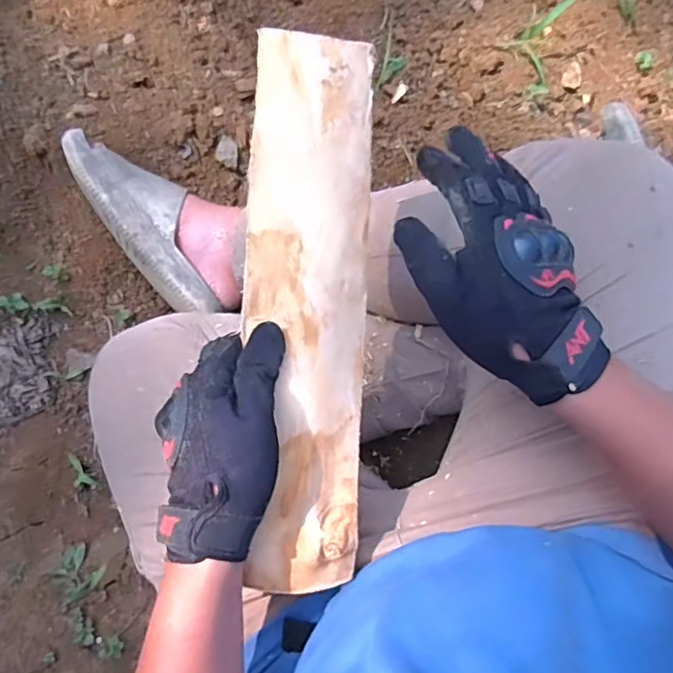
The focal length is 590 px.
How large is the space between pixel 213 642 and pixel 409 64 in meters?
0.727

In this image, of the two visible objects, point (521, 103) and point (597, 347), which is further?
point (521, 103)

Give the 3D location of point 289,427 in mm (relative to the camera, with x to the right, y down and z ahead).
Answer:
(-33, 63, 413)

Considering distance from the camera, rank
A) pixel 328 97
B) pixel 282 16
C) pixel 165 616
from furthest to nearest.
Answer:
pixel 282 16, pixel 328 97, pixel 165 616

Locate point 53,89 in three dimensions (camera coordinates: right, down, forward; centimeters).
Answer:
(-38.2, -33.3, 79.7)

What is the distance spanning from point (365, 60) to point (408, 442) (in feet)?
1.450

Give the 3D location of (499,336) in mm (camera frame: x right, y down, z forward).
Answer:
(103, 0, 373)

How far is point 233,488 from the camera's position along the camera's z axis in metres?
0.360

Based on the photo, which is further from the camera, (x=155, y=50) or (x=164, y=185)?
(x=155, y=50)

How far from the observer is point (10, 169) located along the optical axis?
0.828 m

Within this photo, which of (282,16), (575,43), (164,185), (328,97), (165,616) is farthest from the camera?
(282,16)

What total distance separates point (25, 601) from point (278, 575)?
1.413 feet

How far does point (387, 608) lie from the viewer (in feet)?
1.278

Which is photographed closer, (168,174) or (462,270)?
(462,270)

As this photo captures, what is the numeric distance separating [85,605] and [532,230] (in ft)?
2.051

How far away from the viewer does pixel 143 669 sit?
1.174 feet

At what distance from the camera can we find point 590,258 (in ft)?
1.612

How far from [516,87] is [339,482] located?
1.906 feet

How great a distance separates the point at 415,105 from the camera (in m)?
0.790

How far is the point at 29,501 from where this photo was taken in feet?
2.437

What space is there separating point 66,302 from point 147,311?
0.409 feet

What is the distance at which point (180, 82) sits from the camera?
0.805 meters

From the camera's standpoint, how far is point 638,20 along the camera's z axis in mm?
843
